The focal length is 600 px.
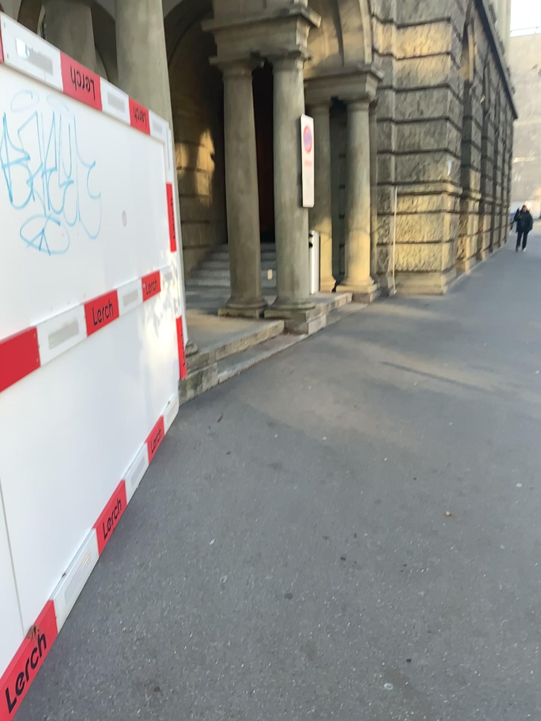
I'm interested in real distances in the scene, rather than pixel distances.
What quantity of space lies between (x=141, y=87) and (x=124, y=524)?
3.22 meters

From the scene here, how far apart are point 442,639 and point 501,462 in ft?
5.65

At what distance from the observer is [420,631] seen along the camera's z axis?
2.21m

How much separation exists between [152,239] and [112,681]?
110 inches

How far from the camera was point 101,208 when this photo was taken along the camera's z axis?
289 centimetres

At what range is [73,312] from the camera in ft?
8.23

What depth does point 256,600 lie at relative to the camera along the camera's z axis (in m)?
2.40

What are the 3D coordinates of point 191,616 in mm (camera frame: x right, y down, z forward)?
(-299, 1018, 2312)

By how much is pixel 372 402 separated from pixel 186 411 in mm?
1473

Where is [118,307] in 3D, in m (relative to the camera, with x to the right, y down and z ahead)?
(-0.81, -0.24, 3.21)

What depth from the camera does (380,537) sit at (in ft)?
9.34

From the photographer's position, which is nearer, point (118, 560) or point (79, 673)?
point (79, 673)

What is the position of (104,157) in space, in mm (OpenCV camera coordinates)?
(-808, -954, 2939)

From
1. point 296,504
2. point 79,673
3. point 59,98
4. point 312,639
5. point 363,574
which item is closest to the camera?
point 79,673

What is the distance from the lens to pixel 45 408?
2203 millimetres

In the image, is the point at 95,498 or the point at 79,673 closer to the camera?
the point at 79,673

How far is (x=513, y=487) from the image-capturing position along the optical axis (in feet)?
10.9

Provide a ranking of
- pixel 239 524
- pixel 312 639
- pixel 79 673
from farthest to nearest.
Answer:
pixel 239 524 > pixel 312 639 > pixel 79 673

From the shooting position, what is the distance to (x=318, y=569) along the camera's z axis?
8.55 feet

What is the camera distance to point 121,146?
3.24 m

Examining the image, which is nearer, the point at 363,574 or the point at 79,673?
the point at 79,673

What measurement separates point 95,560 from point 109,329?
1.11 metres

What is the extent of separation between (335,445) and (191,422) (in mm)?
1133
